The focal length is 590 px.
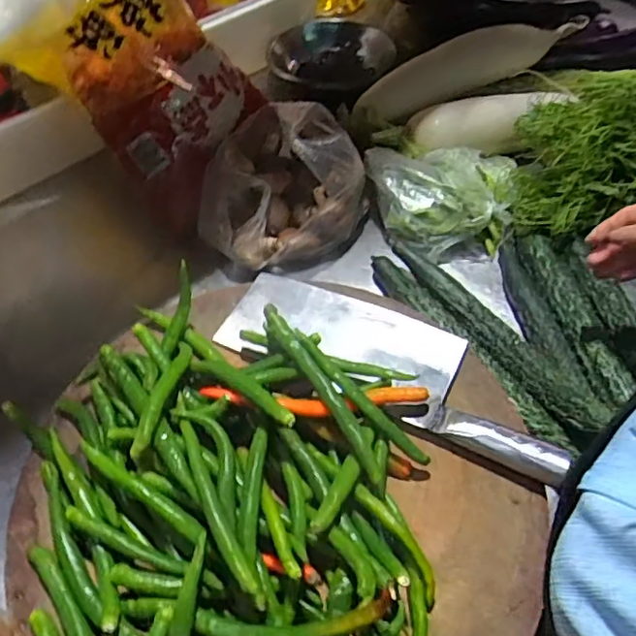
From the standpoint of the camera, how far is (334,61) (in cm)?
103.3

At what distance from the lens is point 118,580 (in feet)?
1.439

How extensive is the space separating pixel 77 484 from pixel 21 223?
19.12 inches

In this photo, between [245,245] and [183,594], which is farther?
[245,245]

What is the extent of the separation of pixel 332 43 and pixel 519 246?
0.554 m

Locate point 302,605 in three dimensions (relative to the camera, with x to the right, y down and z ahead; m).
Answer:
(-0.011, 0.215, 0.445)

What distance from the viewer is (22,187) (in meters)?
0.837

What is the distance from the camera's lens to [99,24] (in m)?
0.721

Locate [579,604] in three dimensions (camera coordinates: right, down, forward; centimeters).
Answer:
(12.5, 13.7, 28.5)

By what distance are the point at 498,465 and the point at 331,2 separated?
40.56 inches

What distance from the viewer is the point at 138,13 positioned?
0.749m

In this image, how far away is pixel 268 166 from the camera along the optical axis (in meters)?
0.784

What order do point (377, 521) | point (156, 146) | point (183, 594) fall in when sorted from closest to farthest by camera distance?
1. point (183, 594)
2. point (377, 521)
3. point (156, 146)

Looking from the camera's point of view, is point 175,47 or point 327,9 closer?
point 175,47

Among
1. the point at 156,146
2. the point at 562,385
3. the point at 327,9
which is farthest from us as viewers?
the point at 327,9

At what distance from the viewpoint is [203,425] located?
0.489 m

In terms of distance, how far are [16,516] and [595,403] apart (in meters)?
0.514

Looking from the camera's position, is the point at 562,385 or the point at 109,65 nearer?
the point at 562,385

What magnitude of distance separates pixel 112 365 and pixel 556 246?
1.722 feet

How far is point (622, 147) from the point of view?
27.81 inches

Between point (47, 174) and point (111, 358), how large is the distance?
1.449 ft

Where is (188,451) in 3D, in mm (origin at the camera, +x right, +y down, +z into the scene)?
(-104, 107, 478)

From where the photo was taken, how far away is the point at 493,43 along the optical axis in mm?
866
